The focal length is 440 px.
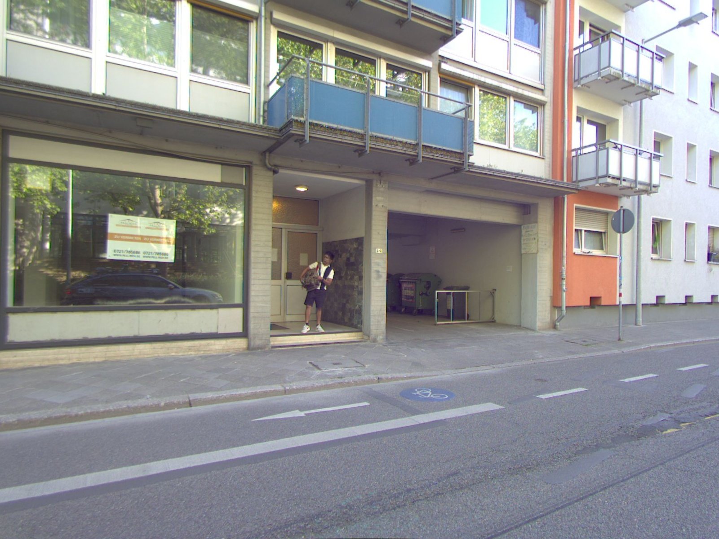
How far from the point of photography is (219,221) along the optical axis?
9785 millimetres

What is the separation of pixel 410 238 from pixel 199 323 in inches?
408

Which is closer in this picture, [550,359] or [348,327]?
[550,359]

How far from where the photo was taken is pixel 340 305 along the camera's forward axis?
1022cm

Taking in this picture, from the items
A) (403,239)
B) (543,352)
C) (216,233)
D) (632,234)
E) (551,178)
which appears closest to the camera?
(543,352)

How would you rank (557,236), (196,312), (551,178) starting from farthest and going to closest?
(557,236) → (551,178) → (196,312)

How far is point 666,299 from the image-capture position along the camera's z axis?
15.4m

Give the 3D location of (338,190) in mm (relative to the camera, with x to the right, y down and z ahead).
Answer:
(-506, -1823, 10670)

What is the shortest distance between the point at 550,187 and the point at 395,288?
6.96m

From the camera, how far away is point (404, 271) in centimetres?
1595

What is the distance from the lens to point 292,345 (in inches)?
336

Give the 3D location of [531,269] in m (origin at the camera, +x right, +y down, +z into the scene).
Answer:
(4.74, -0.01, 12.07)

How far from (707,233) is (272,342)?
17682 millimetres

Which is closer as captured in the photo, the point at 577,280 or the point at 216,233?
the point at 216,233

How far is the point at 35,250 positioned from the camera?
1095 centimetres

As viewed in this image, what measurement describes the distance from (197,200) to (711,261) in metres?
18.3

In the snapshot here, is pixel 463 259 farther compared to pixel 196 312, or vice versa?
pixel 463 259

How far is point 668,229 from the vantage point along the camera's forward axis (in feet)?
49.4

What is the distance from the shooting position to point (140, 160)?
292 inches

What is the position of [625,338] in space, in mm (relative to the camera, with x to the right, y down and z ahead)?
(6444, 1603, 10545)

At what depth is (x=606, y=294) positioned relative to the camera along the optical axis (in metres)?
13.3

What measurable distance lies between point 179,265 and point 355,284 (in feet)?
32.0

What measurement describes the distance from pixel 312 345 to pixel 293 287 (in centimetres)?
284
